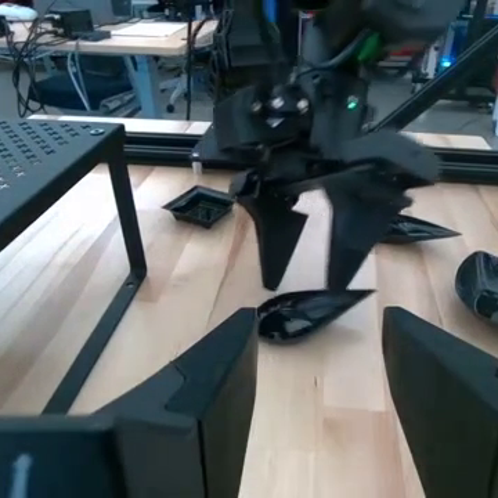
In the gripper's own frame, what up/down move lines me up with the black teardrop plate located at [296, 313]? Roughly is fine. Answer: The gripper should go 10 cm down.
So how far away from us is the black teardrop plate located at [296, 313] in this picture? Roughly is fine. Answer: Roughly 33 cm from the viewpoint.
